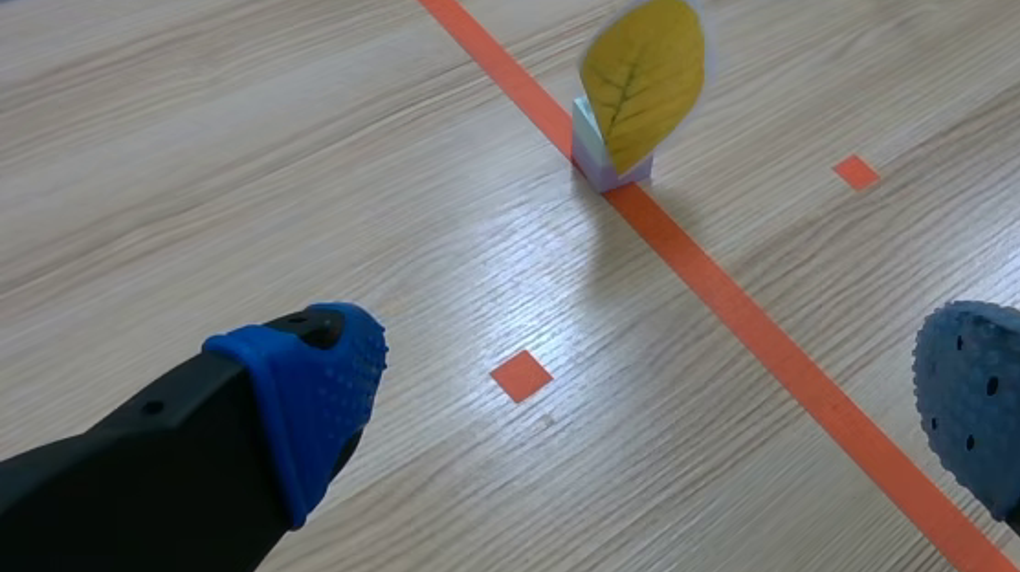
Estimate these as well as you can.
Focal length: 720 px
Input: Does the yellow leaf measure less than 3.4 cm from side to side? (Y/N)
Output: N
